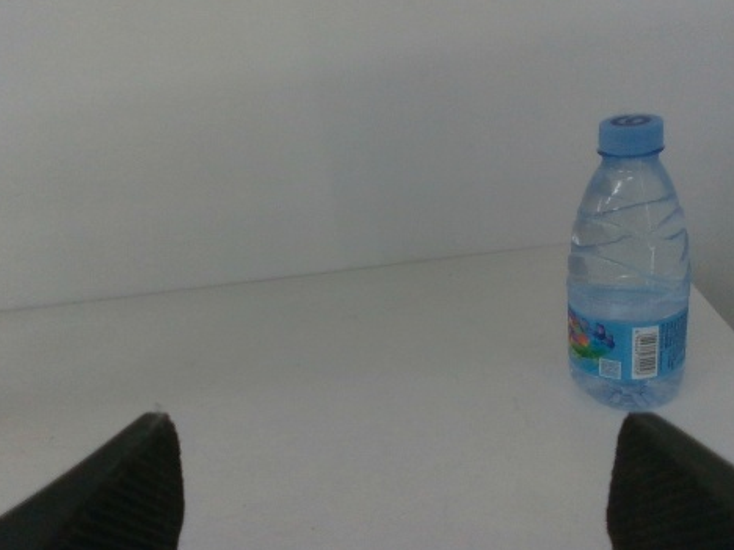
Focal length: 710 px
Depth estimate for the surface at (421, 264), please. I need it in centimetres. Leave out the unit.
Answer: 65
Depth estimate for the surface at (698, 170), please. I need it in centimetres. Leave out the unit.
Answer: 61
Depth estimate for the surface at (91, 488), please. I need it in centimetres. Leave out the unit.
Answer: 9
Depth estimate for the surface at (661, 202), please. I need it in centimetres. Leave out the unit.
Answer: 37
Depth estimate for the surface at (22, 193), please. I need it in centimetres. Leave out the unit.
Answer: 64
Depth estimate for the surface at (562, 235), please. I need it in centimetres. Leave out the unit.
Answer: 64
